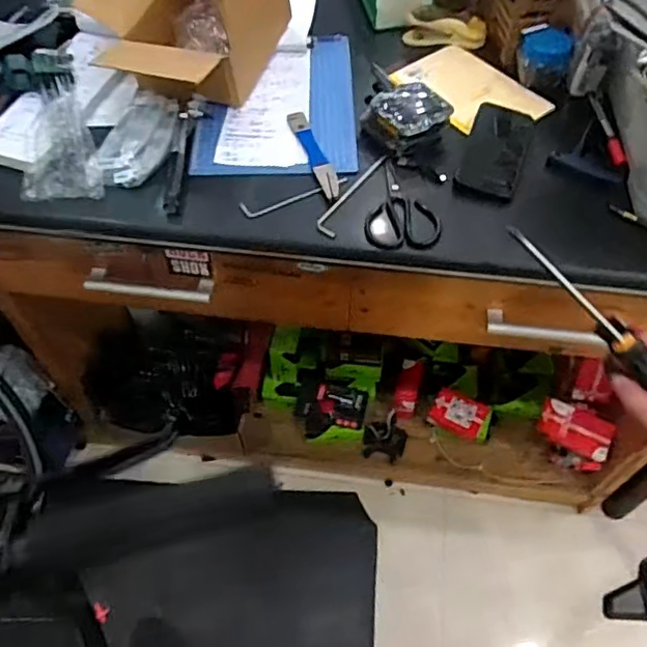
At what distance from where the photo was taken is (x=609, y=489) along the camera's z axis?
1.35 m

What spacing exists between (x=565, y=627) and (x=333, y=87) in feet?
3.93

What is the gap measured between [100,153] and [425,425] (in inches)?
36.36

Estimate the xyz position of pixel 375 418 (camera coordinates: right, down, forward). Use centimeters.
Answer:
(12.1, 22.0, 142.6)

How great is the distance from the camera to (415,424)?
1.42 m

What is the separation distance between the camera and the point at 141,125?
868 mm

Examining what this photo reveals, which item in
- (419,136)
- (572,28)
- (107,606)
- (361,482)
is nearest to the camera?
(419,136)

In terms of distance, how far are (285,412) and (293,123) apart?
2.524 ft

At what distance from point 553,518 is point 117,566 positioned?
1.00 metres

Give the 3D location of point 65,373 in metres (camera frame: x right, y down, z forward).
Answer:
(-0.525, 0.102, 1.252)

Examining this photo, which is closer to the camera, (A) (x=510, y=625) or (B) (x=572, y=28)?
(B) (x=572, y=28)

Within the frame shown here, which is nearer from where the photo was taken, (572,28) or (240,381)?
(572,28)

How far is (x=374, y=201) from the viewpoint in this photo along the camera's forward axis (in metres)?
0.78

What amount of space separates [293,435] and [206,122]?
81.3 centimetres

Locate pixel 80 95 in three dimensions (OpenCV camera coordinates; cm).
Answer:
(-34.7, -32.5, 87.8)

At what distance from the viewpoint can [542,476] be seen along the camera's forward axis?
136.1cm

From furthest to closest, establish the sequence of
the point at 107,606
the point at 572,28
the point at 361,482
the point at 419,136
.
the point at 361,482
the point at 107,606
the point at 572,28
the point at 419,136

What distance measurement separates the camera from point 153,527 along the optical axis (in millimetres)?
1427

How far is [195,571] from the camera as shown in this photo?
140.1cm

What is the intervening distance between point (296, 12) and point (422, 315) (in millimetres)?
567

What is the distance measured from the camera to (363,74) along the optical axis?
3.162 feet

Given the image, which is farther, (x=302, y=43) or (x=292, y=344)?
(x=292, y=344)

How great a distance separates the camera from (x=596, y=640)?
4.247 ft
